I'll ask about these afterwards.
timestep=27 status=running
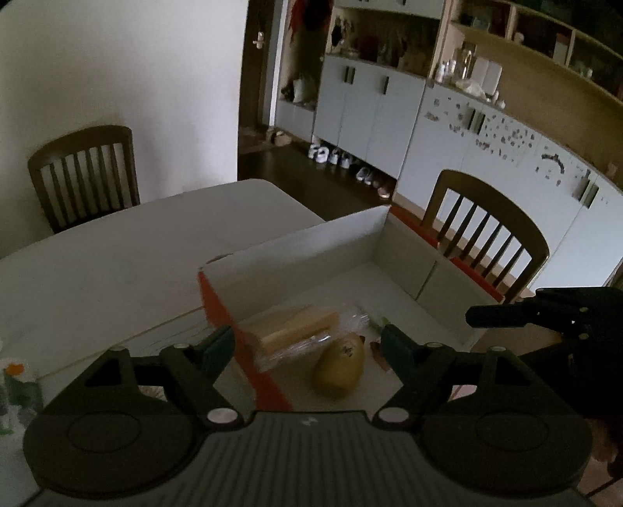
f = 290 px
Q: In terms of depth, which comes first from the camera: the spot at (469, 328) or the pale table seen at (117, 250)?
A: spot at (469, 328)
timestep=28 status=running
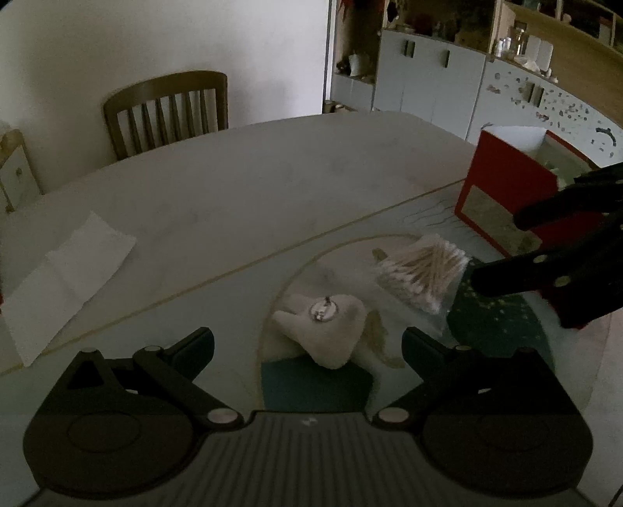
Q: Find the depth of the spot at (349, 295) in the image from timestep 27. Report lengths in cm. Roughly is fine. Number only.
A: 39
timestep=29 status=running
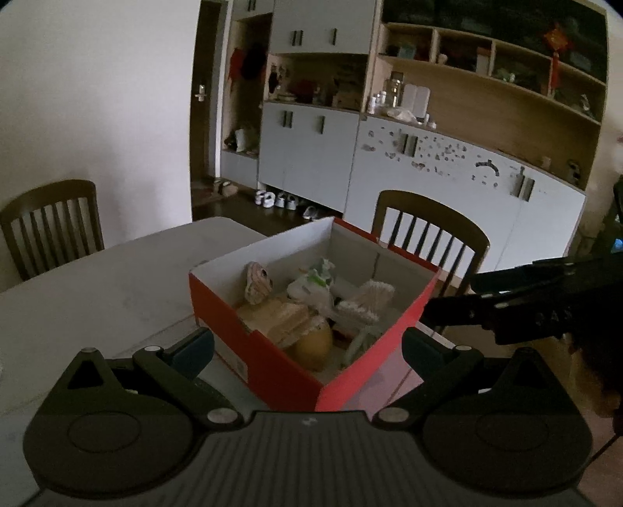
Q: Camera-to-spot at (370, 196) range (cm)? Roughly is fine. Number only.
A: 205
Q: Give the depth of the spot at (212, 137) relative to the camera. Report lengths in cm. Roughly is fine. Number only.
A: 283
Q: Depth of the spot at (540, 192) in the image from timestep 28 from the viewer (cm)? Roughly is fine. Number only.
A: 20
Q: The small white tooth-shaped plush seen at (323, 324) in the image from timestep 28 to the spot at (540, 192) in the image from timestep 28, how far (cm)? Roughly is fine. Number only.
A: 23
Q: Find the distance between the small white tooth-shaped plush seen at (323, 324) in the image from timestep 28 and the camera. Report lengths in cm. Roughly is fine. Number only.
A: 17
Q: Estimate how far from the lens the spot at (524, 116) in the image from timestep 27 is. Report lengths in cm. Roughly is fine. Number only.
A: 133
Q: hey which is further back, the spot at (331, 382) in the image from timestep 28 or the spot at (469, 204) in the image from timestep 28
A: spot at (469, 204) in the image from timestep 28
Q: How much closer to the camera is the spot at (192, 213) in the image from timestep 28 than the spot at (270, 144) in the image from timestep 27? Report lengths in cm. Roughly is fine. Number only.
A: 240
